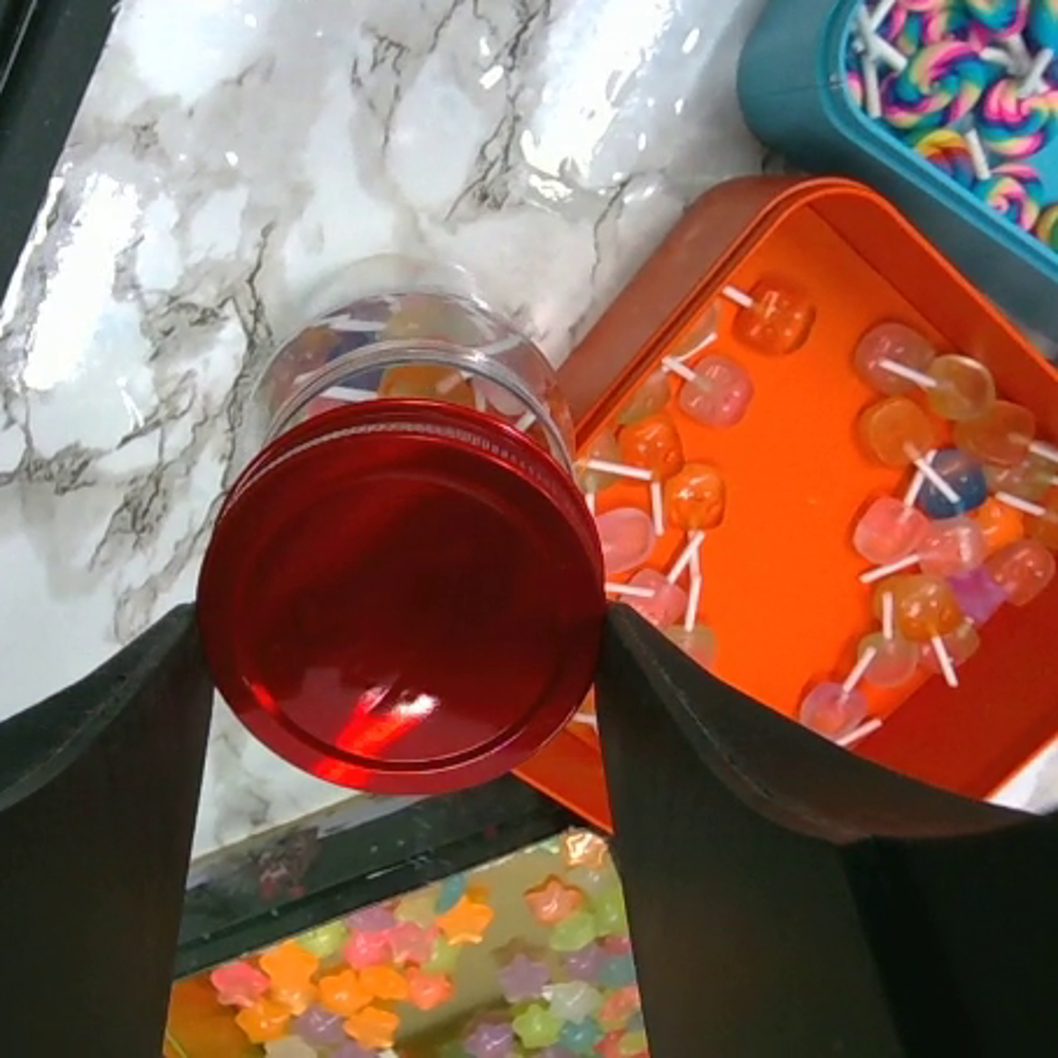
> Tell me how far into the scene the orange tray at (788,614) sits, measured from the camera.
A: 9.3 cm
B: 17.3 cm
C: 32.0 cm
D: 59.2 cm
C
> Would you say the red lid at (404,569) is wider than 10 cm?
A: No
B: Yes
A
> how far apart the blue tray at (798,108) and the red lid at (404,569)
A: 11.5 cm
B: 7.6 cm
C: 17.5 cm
C
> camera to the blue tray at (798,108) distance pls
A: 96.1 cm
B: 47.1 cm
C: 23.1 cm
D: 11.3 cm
C
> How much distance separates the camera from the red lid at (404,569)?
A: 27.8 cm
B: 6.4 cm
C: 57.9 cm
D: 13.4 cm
D
